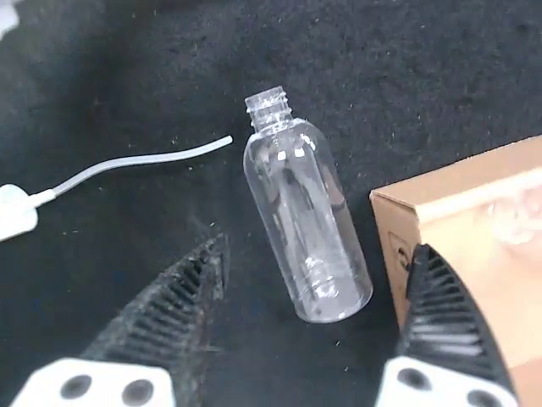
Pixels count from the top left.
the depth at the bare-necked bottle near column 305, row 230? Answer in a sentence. The bare-necked bottle near column 305, row 230 appears at a camera distance of 7.3 in.
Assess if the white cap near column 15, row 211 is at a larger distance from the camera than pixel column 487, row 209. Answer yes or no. No.
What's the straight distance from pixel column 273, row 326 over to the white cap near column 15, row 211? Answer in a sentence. The distance of pixel column 273, row 326 from the white cap near column 15, row 211 is about 5.9 in.
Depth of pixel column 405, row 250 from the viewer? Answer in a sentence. The distance from the camera to pixel column 405, row 250 is 7.5 in.
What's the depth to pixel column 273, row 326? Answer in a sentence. Pixel column 273, row 326 sits 8.9 in from the camera.
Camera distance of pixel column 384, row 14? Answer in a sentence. By my estimate, pixel column 384, row 14 is 7.8 in from the camera.
